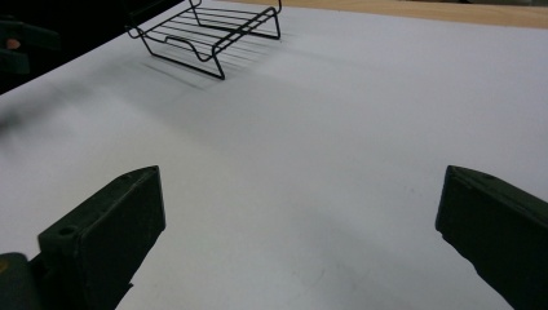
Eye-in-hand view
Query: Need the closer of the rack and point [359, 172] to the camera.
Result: point [359, 172]
